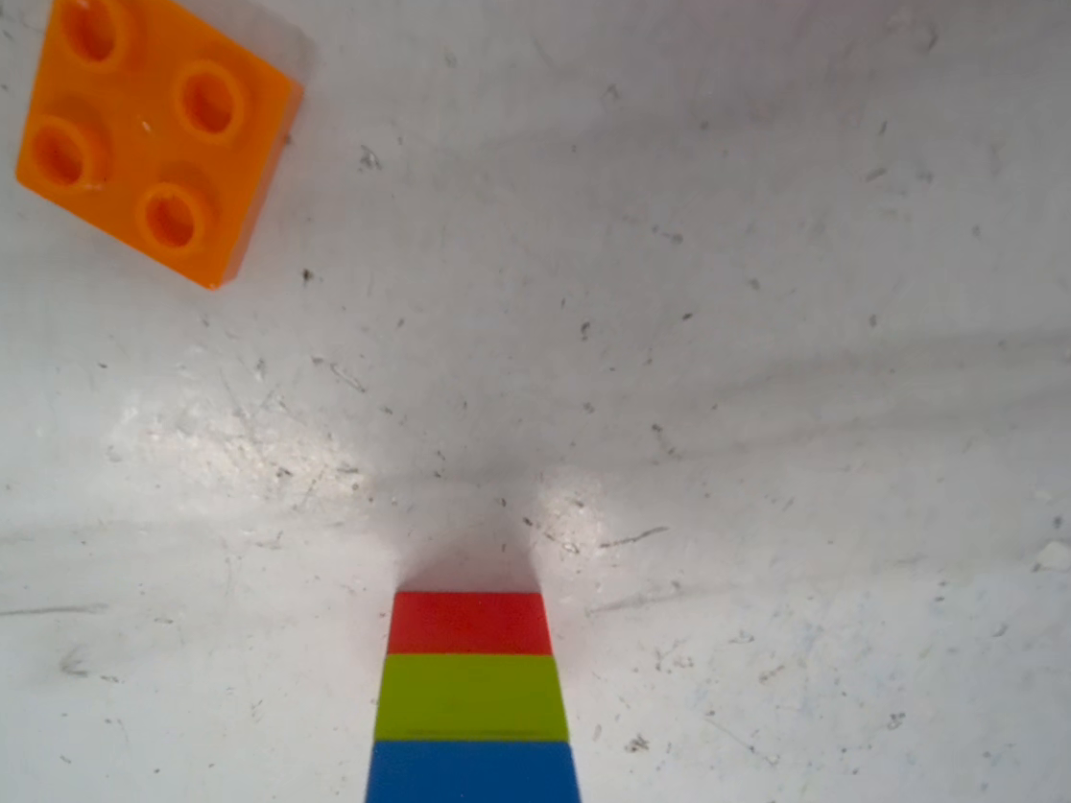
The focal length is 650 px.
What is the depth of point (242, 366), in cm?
11.8
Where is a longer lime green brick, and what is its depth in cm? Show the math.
Pixel: (451, 696)
Edge pixels: (380, 697), (560, 697)
Apparent size = 560 - 380 = 180 px
Real size: about 3.0 cm
Distance = focal length * real size / apparent size = 650 * 3.0 / 180 = 10.8 cm
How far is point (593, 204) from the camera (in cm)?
10.7
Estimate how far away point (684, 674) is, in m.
0.147
